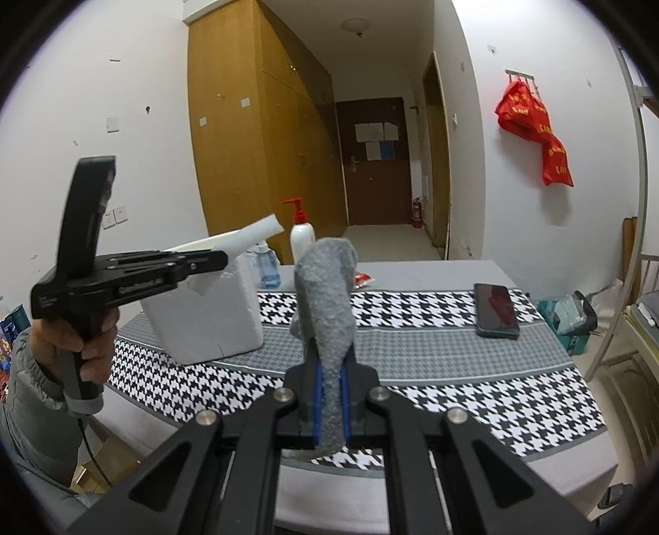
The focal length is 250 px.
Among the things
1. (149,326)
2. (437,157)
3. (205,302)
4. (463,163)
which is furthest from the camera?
(437,157)

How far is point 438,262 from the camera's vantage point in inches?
24.03

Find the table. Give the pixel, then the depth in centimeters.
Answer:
[432, 350], 33.7 centimeters

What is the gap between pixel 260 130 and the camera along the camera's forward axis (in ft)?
4.383

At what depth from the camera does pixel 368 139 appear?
342.9cm

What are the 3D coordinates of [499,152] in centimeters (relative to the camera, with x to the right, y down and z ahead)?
(90.9, -68.5, 99.4)

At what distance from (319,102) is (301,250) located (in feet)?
9.533

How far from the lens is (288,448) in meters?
0.068

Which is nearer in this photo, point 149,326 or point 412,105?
point 149,326

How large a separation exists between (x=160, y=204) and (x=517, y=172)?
2.104m

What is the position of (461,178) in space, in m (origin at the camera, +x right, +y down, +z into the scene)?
(0.940, -0.722, 1.519)

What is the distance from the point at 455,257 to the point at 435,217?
100.4 centimetres

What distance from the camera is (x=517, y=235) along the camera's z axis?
1.157 m

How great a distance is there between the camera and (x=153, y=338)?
0.433 meters

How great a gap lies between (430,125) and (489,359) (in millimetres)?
2797

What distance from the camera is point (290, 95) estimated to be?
1699 mm

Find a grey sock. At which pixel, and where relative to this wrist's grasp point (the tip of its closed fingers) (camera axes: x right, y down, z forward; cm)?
(325, 296), offset (-0.3, -3.0, -2.5)

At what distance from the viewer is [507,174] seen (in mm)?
1033
